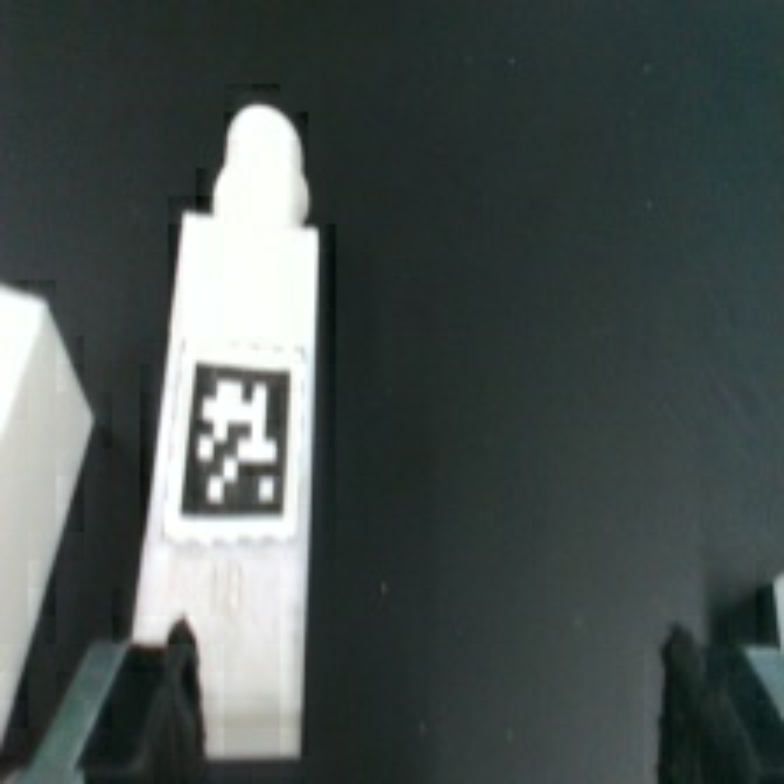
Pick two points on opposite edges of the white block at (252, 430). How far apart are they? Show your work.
Real size ≈ 3.0 cm
Opposite edges: (160, 427), (310, 433)
Apparent size = √((310 − 160)² + (433 − 427)²) = 150 px
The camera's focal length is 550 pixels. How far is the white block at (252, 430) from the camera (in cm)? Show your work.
Depth = focal length × real size / apparent size = 550 × 3.0 / 150 = 11.0 cm
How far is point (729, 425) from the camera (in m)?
0.168
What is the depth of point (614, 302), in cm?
17.5
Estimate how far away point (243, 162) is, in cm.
13.9
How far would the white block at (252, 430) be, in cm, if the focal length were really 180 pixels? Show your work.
Depth = focal length × real size / apparent size = 180 × 3.0 / 150 = 3.6 cm
